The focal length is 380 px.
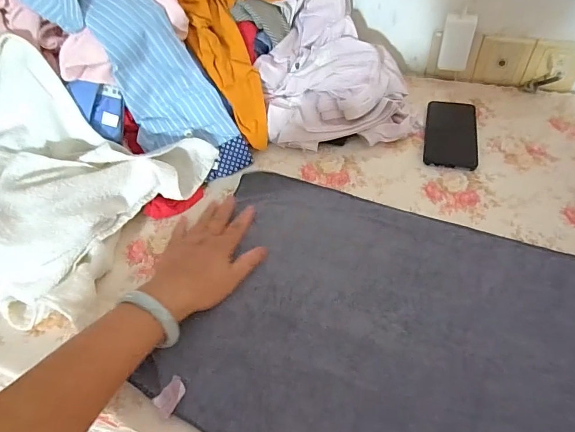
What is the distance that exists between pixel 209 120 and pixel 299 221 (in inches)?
8.03

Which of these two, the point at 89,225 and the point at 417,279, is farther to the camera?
the point at 89,225

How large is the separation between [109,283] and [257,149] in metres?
0.285

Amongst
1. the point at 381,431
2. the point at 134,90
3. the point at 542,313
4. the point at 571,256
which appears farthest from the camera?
the point at 134,90

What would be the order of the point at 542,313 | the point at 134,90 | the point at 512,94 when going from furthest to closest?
1. the point at 512,94
2. the point at 134,90
3. the point at 542,313

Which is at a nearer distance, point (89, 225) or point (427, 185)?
point (89, 225)

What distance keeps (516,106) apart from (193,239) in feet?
1.901

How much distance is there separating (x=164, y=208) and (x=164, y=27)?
0.237 meters

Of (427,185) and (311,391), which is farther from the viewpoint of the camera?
(427,185)

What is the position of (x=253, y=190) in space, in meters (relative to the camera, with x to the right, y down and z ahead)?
(-0.047, -0.037, 0.557)

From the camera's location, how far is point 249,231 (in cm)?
50.0

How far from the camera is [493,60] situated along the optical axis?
661 mm

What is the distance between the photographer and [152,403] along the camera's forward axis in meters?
0.381

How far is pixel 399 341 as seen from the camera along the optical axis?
391mm

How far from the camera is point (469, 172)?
54.2 centimetres

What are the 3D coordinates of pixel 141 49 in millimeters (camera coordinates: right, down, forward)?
(-186, -213, 504)

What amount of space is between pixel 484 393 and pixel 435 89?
0.538 meters

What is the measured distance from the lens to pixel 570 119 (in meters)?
0.603

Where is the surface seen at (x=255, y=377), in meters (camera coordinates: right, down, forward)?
(-0.032, 0.166, 0.388)

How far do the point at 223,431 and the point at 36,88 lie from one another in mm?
481

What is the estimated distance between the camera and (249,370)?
39.3 centimetres

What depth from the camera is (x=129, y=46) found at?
493 mm

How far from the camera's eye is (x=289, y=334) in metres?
0.413
